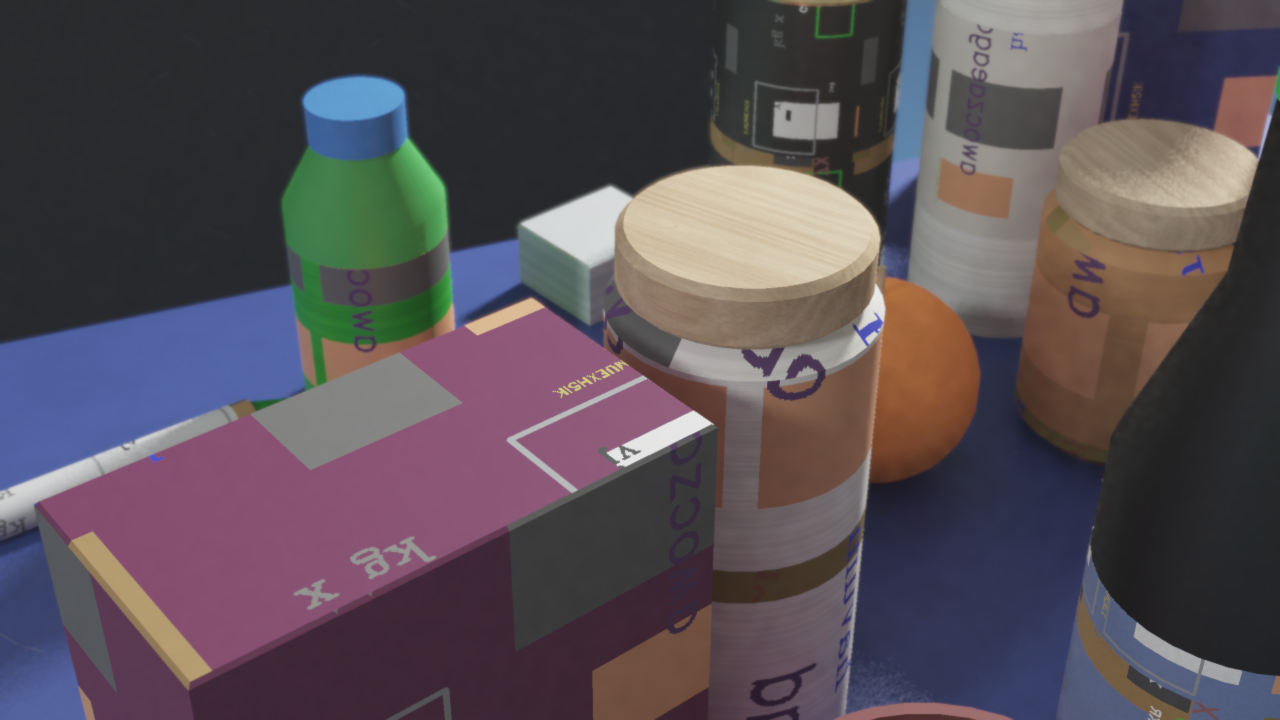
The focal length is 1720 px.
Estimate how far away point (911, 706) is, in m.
0.35
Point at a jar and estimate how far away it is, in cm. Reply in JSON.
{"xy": [1123, 269], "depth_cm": 50.3}
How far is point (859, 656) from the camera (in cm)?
47.7
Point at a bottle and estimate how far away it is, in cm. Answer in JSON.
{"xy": [364, 233], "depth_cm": 51.5}
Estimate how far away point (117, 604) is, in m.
0.28
